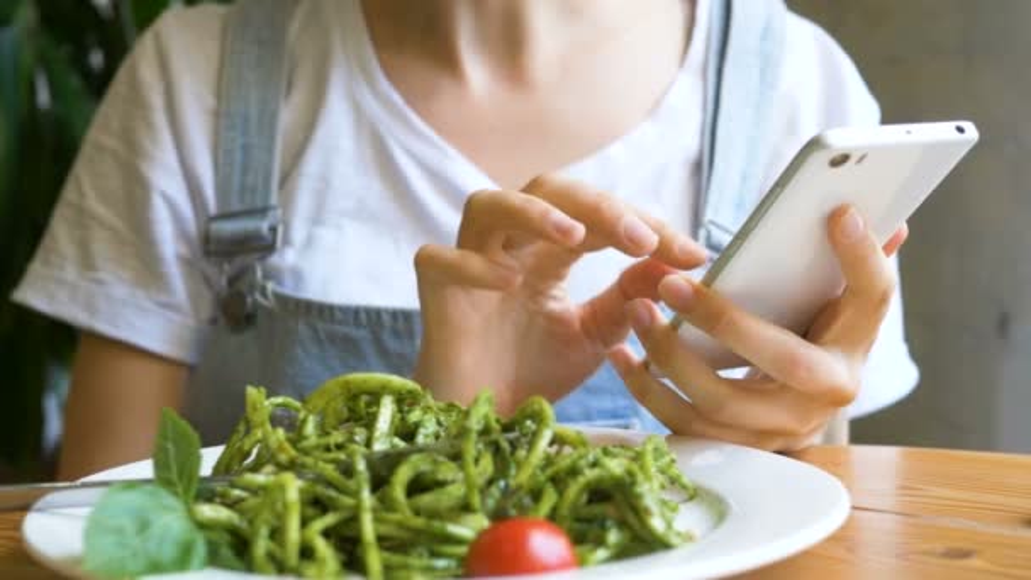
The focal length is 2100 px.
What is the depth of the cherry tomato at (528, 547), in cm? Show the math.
Opposite edges: (465, 562), (576, 553)
True span ~ 3.4 cm
Span in pixels = sqrt((576 - 465)**2 + (562 - 553)**2) = 111 px
Distance from the camera = focal length * true span / span in pixels = 2100 * 3.4 / 111 = 64.3 cm
